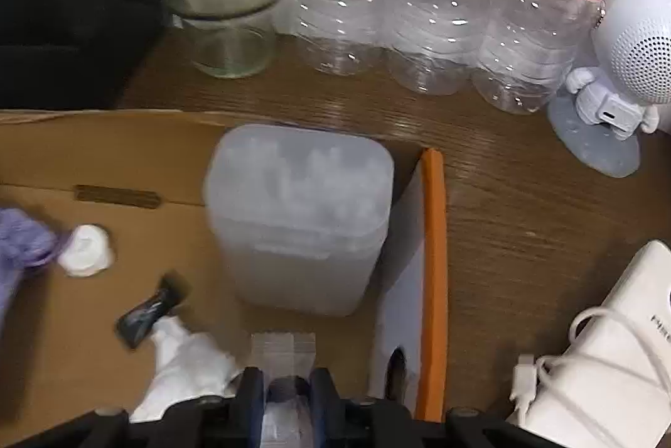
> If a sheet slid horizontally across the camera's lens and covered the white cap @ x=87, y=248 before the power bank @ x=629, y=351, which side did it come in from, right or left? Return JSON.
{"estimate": "left"}
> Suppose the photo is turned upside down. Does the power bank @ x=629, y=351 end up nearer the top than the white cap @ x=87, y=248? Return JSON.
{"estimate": "yes"}
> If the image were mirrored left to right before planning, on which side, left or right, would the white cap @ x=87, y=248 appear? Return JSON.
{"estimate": "right"}
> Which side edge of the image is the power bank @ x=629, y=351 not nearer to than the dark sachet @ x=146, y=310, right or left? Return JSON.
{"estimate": "left"}
